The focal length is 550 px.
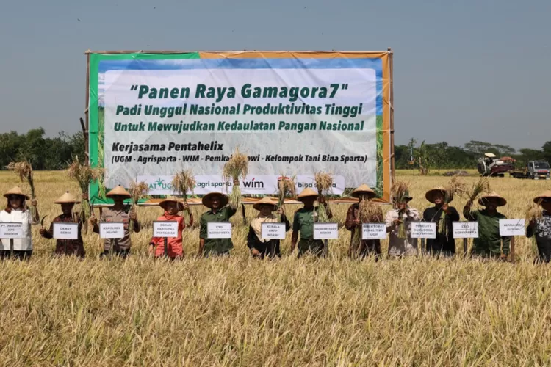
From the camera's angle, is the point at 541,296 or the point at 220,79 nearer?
the point at 541,296

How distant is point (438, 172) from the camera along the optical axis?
206 ft

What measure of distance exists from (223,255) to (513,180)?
121 feet

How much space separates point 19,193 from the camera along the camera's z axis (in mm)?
7480

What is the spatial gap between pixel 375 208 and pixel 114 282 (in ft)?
11.6

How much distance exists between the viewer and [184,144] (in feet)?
36.4

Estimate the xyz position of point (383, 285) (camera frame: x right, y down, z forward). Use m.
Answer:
(1.16, 1.09, 5.86)

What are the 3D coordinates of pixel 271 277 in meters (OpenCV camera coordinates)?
(-0.05, 1.05, 6.10)

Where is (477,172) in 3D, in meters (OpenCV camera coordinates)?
(20.41, -1.07, 55.12)

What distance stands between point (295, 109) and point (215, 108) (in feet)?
5.36

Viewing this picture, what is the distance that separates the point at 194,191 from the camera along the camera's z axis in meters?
11.1

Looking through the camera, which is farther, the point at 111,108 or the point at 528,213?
the point at 111,108

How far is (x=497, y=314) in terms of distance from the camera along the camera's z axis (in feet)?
16.0

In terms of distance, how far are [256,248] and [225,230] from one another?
27.6 inches

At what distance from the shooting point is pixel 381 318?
4848 millimetres

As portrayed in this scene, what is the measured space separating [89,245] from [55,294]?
4.12 meters

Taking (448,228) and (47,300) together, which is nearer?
(47,300)

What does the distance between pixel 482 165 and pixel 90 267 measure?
5277 cm

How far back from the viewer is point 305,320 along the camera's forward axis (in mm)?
4859

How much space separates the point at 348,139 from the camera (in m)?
11.2

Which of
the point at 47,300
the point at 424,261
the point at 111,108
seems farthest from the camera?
the point at 111,108

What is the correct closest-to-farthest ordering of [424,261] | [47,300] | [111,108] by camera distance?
[47,300] < [424,261] < [111,108]

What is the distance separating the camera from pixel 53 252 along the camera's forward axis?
28.0 feet
